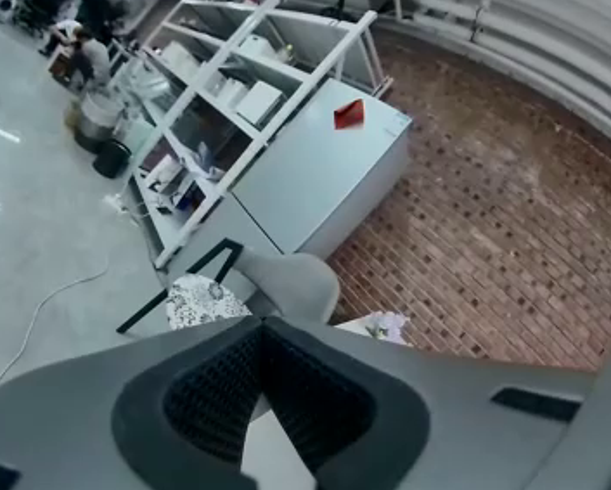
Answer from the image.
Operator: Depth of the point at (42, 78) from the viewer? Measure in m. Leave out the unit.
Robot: 1.64
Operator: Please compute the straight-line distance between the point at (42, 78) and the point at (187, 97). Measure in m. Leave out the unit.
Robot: 2.12
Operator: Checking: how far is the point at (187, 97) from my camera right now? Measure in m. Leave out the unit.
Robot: 1.70
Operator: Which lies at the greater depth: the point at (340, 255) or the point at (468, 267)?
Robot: point at (340, 255)
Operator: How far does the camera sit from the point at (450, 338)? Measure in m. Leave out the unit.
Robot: 1.46
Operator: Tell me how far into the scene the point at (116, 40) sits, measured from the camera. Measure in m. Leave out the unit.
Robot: 3.33
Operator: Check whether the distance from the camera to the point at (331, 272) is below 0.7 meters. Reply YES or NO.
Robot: NO
